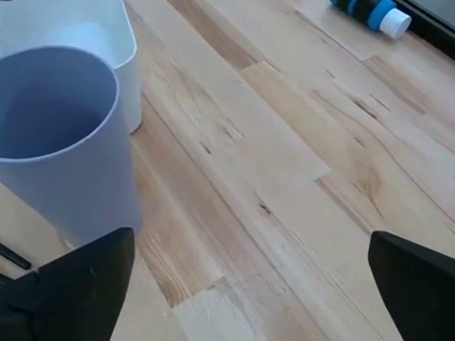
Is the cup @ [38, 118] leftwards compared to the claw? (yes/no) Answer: yes
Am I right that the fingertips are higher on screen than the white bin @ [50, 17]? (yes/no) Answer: no
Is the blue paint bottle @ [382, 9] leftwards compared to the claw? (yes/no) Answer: no
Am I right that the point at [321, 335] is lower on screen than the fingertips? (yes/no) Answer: yes
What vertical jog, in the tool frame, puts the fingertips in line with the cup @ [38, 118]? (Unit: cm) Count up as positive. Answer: 2.1
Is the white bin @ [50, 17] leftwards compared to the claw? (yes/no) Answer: yes
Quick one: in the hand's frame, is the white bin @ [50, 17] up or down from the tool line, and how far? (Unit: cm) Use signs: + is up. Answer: 9.5
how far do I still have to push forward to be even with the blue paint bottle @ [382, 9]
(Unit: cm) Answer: 34.3
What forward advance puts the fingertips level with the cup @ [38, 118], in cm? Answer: 10.4
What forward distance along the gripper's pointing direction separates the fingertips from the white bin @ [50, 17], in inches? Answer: 13.3
